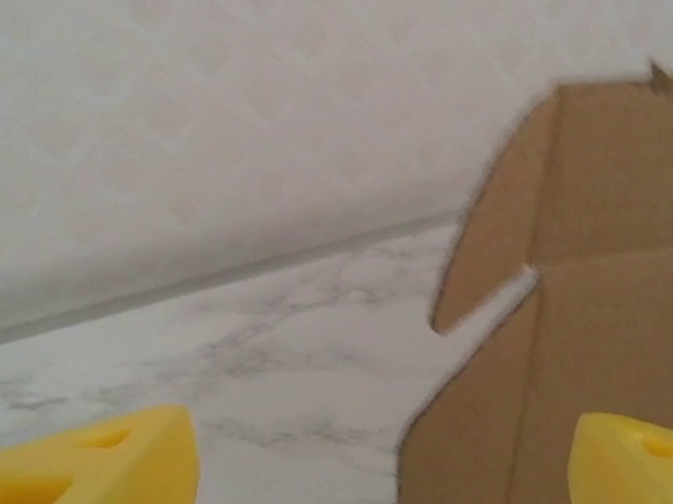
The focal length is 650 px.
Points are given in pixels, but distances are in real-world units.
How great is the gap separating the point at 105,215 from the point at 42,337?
0.088 metres

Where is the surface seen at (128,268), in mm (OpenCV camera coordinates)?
(-144, 11, 461)

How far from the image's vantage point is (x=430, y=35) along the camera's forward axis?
43.6cm

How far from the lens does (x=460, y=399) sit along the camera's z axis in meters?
0.161

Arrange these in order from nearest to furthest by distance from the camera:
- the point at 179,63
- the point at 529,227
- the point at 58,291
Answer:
the point at 529,227 → the point at 179,63 → the point at 58,291

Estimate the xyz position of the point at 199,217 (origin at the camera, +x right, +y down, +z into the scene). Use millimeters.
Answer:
(-95, -24, 459)

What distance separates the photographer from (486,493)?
192mm

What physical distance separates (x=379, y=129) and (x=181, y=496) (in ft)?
1.317

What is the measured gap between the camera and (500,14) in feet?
1.460

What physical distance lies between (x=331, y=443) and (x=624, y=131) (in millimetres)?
270

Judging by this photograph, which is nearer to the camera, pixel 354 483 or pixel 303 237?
pixel 354 483

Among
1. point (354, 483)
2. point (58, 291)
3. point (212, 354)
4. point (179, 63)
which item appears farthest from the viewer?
point (58, 291)

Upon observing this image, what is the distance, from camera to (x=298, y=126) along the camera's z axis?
0.441 metres

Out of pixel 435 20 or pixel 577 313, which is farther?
pixel 435 20

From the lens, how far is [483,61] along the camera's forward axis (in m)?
0.467

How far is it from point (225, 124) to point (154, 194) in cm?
6.7

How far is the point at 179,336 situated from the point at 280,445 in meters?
0.109

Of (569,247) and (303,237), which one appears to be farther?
(303,237)

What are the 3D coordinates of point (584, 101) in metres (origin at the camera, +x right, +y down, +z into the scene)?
(0.052, -0.031, 0.131)

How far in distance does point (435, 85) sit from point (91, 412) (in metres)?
0.312

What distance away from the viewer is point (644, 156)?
0.143 metres

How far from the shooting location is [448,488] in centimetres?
17.6

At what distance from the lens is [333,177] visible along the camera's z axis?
1.580 ft
